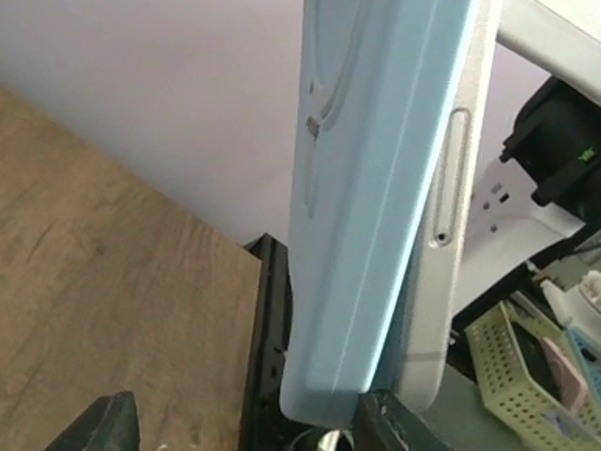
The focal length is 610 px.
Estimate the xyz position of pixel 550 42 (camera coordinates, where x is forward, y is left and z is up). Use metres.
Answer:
(0.334, -0.132, 0.098)

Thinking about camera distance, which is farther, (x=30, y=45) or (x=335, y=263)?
(x=30, y=45)

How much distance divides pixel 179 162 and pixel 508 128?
423mm

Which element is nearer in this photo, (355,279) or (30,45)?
(355,279)

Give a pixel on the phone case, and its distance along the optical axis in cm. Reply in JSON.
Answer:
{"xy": [382, 92], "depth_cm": 8.0}

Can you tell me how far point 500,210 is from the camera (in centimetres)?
45.1

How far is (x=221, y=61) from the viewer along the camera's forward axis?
29.00 inches

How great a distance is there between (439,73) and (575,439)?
1.00 meters

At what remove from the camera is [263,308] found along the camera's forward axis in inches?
28.98

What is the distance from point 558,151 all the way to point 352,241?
37.8cm

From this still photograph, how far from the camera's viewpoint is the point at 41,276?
53.7cm

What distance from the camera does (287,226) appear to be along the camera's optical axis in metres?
0.87

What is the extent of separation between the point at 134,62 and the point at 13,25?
156 millimetres

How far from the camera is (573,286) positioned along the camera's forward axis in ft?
4.86

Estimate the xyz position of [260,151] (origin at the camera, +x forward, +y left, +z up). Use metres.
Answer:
(0.801, 0.053, 0.098)

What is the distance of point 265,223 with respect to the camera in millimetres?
860

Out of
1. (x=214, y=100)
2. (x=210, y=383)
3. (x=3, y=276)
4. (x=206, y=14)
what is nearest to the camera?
(x=3, y=276)

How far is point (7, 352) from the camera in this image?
0.46 meters
